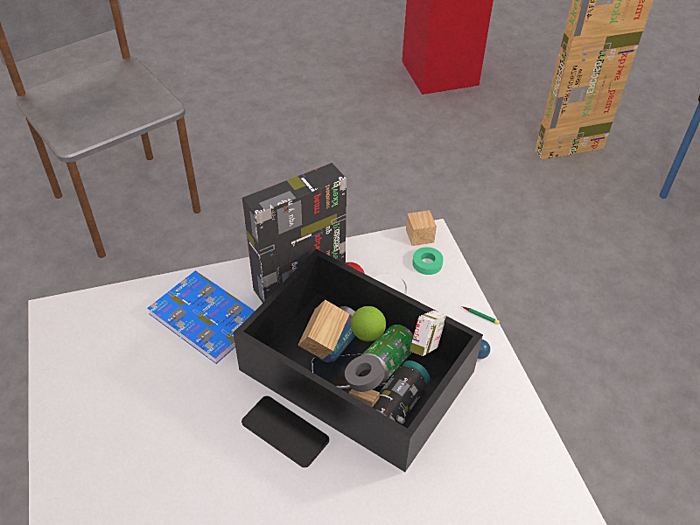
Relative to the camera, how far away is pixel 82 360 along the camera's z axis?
1.480 meters

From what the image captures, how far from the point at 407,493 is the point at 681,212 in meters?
2.008

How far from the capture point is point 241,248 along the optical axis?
8.771ft

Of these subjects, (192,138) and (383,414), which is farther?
(192,138)

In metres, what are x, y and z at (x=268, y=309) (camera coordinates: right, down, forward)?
(-0.156, 0.089, 1.431)

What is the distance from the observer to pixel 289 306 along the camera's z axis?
1506mm

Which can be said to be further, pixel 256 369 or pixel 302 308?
pixel 302 308

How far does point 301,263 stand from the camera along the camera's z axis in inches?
60.97

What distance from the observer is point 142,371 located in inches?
57.63

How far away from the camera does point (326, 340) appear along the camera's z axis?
136.7 centimetres

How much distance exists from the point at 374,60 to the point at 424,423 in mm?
2526

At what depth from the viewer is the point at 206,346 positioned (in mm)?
1483

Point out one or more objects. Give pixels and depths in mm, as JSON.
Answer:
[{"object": "book", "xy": [201, 315], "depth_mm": 1535}]

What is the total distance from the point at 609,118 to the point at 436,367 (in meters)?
1.882

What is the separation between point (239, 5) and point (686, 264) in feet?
8.146

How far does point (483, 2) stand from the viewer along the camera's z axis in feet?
10.056

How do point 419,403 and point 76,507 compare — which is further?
point 419,403

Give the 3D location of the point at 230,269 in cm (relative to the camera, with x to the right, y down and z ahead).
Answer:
(-26.2, 1.6, 164.6)
